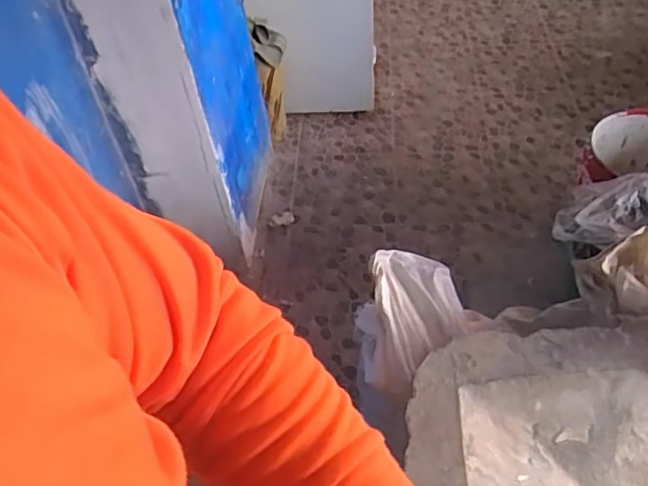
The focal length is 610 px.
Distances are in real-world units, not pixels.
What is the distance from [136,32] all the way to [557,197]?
4.070ft

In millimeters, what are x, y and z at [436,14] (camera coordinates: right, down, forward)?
(446, -905, 2395)

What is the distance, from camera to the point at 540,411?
0.956m

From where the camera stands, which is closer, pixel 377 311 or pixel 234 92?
pixel 377 311

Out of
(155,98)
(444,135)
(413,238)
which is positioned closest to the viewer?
(155,98)

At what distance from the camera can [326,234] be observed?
5.915ft

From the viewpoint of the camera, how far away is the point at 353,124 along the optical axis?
208.9cm

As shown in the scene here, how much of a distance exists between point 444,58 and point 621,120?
904 mm

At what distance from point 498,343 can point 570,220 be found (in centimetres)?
36.7

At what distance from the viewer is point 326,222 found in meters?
1.849

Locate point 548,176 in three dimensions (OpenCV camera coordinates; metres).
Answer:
(0.688, -0.203, 1.844)

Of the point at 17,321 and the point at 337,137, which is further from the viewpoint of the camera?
the point at 337,137

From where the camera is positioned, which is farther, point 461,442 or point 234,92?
point 234,92

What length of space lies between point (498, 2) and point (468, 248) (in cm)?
125.3

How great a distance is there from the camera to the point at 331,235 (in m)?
1.807

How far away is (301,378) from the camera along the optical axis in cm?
34.8

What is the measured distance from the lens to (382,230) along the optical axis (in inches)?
69.95

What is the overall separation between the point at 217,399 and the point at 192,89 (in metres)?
1.065

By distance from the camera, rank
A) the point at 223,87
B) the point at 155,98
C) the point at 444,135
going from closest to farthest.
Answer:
1. the point at 155,98
2. the point at 223,87
3. the point at 444,135

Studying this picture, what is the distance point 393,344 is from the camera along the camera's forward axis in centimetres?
113.7

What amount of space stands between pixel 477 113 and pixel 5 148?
2.004 m

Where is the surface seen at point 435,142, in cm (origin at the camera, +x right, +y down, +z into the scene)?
(36.8, -32.9, 199.5)

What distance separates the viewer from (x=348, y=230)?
180.2cm
